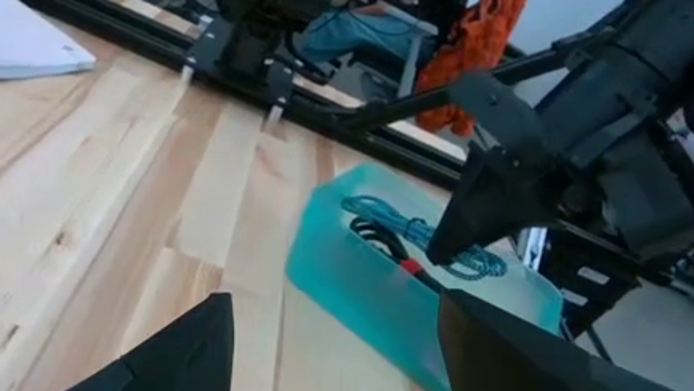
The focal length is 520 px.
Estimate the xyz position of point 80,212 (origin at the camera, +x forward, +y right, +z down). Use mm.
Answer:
(324, -176, 11)

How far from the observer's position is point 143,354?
0.071 meters

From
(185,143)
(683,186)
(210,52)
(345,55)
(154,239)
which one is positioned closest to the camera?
(683,186)

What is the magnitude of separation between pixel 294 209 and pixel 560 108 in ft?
0.760

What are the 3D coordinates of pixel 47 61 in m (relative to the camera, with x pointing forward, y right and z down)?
(0.434, -0.264, -0.118)

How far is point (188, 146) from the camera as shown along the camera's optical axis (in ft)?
1.497

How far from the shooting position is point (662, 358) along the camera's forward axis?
2729mm

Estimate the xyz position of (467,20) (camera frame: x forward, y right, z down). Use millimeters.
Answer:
(2188, 472, -702)

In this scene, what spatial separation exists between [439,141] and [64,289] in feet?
2.125

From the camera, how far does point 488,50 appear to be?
220.5cm

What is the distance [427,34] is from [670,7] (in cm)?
207.2

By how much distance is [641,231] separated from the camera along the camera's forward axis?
0.938ft

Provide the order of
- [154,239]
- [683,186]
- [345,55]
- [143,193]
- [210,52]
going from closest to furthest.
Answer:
[683,186] → [154,239] → [143,193] → [210,52] → [345,55]

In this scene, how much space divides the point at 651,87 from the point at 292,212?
0.886 ft

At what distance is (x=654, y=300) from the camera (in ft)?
10.967

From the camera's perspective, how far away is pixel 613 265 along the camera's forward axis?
2.426 feet

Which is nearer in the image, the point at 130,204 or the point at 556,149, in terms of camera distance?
the point at 556,149

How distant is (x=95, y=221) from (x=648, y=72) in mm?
334

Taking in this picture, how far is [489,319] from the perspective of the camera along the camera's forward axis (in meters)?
0.091

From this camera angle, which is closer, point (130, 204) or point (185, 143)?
point (130, 204)

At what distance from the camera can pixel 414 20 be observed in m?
2.298

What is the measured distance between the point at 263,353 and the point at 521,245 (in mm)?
398

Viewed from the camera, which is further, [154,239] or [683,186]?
[154,239]
